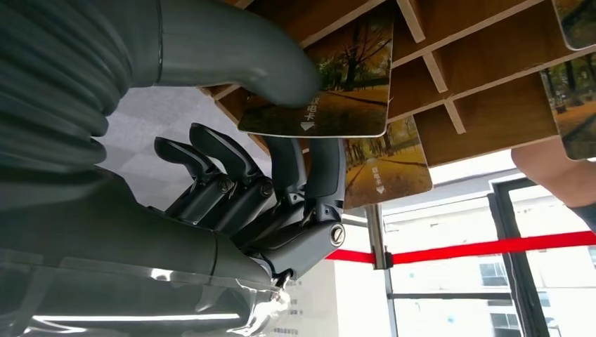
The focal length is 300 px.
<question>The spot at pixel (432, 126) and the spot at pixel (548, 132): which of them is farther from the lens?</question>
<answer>The spot at pixel (432, 126).</answer>
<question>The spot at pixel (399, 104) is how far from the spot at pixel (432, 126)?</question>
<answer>2.6 centimeters.</answer>
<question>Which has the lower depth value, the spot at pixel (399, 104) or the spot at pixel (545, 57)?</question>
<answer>The spot at pixel (545, 57).</answer>
